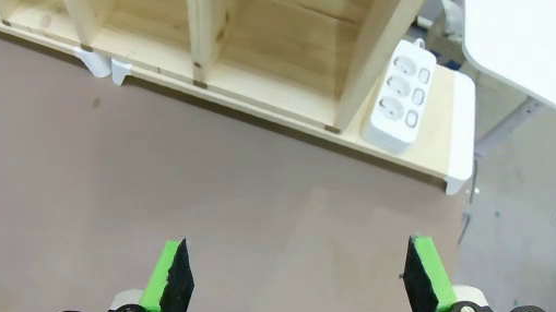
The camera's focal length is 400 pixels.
Input: Does the power strip at 403,93 measure wider than 0.052 metres across? (Y/N)
Output: Y.
Input: What's the camera's distance to the white side table at 528,11? (Unit: m) Reply in plain English.
Output: Estimated at 0.868 metres.
